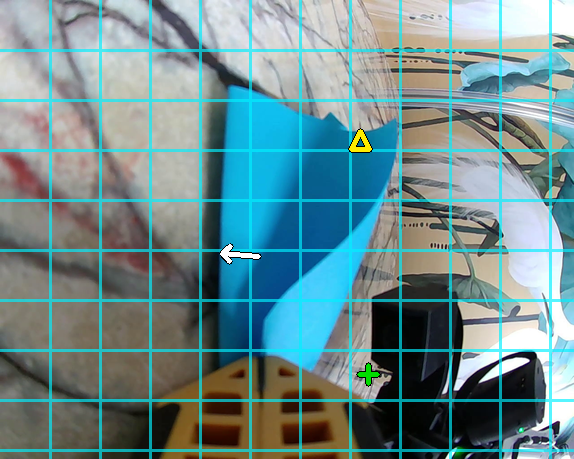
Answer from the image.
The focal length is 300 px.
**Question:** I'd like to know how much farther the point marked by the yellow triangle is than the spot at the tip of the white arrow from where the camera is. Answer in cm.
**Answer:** 2.4 centimetres

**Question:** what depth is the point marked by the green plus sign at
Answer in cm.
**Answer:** 49.0 centimetres

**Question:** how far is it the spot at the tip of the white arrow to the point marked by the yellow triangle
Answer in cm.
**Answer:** 6.6 centimetres

